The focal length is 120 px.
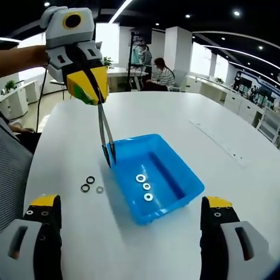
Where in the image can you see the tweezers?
(104, 131)

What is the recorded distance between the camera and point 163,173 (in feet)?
0.839

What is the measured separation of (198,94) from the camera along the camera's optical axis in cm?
99.2

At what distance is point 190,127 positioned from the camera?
0.443m

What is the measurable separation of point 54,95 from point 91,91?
14.172 ft

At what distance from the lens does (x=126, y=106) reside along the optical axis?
21.41 inches

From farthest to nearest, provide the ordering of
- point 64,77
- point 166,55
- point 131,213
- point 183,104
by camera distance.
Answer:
point 166,55 → point 183,104 → point 131,213 → point 64,77

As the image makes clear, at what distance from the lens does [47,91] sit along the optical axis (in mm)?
3175

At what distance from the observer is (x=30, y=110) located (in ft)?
7.364

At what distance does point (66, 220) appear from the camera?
0.148 metres

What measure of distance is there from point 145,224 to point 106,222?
2.47 inches

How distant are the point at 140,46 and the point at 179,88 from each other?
1029 millimetres

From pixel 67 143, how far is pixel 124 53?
169.90 inches

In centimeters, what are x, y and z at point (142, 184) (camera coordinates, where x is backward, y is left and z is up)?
(-23.1, -0.6, -8.6)

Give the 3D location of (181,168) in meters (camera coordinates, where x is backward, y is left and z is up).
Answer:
(-0.221, -0.079, -0.053)

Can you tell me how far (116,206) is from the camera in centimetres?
18.8

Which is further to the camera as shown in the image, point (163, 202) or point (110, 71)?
point (110, 71)

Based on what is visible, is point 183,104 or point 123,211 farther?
point 183,104
